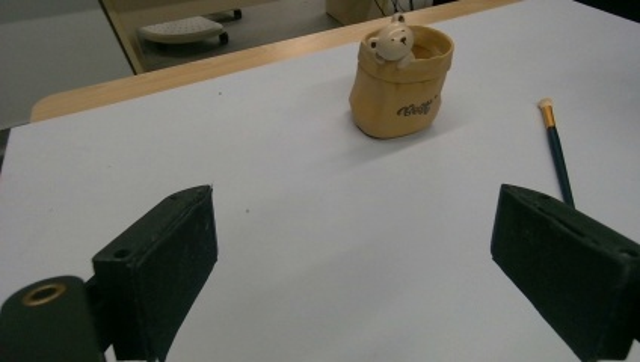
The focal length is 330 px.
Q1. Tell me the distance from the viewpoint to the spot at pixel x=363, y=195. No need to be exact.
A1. Depth: 26 centimetres.

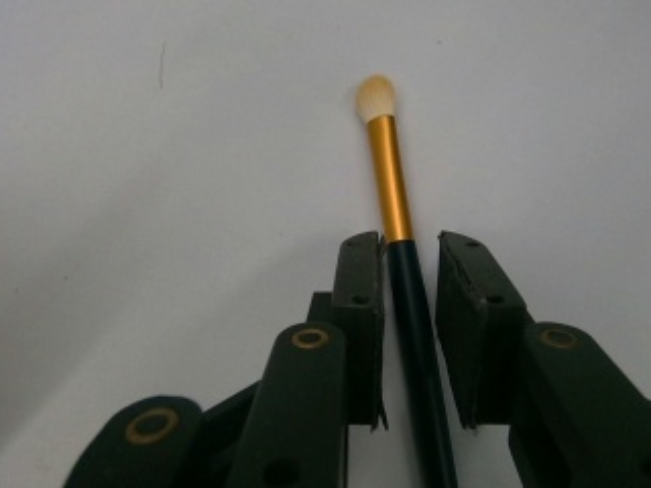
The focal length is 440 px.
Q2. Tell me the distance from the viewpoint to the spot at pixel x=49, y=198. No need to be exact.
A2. Depth: 13 centimetres.

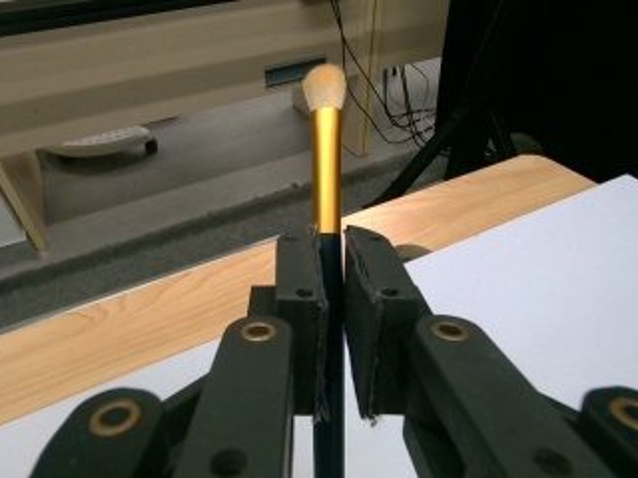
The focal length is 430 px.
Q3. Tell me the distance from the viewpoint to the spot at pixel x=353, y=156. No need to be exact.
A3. Depth: 167 centimetres.

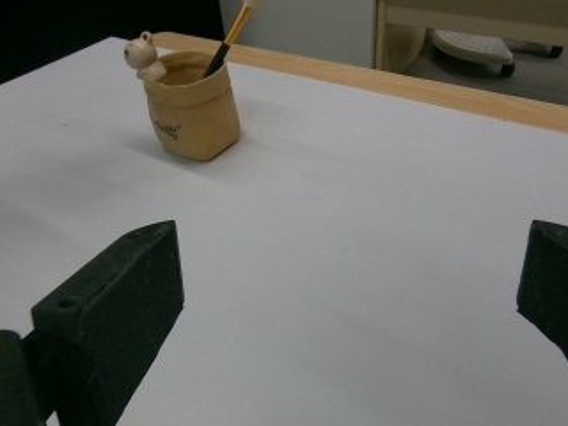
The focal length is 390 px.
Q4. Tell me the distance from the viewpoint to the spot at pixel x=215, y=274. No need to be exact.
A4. Depth: 27 centimetres.

